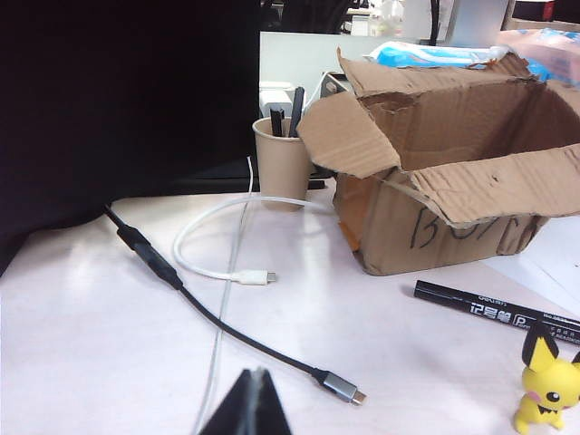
Say how far the surface at <381, 416> is from the surface at <365, 73>.
A) 0.076 m
B) 0.147 m
C) 0.284 m
C)
Say how far the surface at <138, 120> is from the surface at <380, 269>.
A) 0.485 m
B) 0.252 m
B)
Say how far the surface at <460, 184> is from the surface at <136, 294>.
A) 0.169 m
B) 0.266 m
B)
From the camera, how far is the surface at <381, 416>?
A) 0.534 m
B) 0.259 m
C) 0.126 m
B)
Need the camera-distance difference: the surface at <136, 294> minus the surface at <460, 184>.
A) 0.043 m
B) 0.061 m
B)
Which of the surface at <518, 370> and the surface at <138, 120> is the camera farther from?
A) the surface at <138, 120>
B) the surface at <518, 370>
A)
If I'm looking through this camera, how far away is the surface at <380, 269>?
A) 0.377 m
B) 0.547 m
A)
